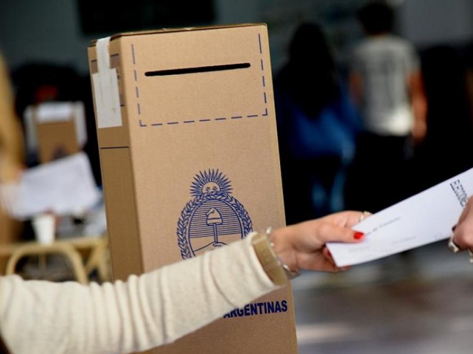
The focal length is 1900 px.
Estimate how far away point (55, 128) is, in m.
8.27
